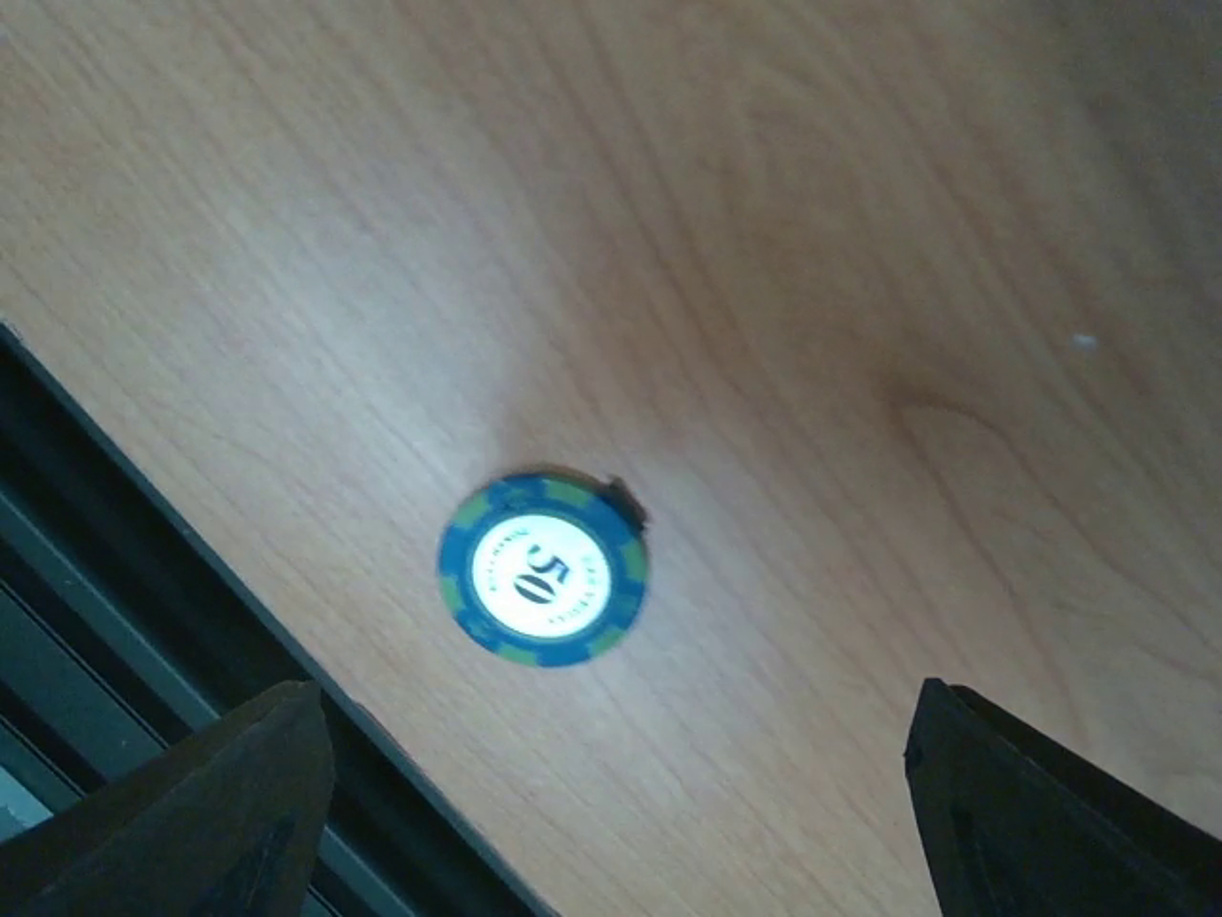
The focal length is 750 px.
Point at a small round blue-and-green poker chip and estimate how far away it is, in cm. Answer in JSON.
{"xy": [545, 562], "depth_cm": 14.0}
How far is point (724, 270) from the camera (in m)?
0.123
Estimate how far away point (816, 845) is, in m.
0.159
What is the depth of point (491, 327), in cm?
12.9
